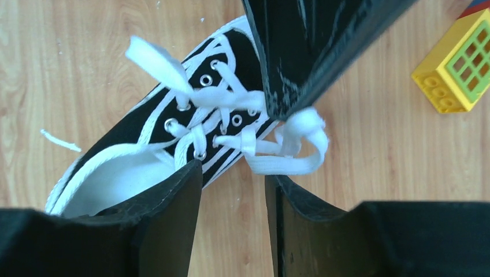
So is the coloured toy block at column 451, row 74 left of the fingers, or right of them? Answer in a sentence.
In the photo, the coloured toy block at column 451, row 74 is found to the right of the gripper.
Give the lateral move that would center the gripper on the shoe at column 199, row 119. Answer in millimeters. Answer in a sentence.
The left/right gap between the gripper fingers and the shoe at column 199, row 119 measures 21 mm to the left.
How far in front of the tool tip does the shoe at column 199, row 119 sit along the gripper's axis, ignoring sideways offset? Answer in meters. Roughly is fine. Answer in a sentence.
The axial distance from the jaws to the shoe at column 199, row 119 is 0.03 m.
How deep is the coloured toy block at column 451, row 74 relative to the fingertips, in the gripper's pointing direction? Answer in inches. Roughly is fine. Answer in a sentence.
In the pointing direction, the distance still to close between the jaws and the coloured toy block at column 451, row 74 is 5 in.
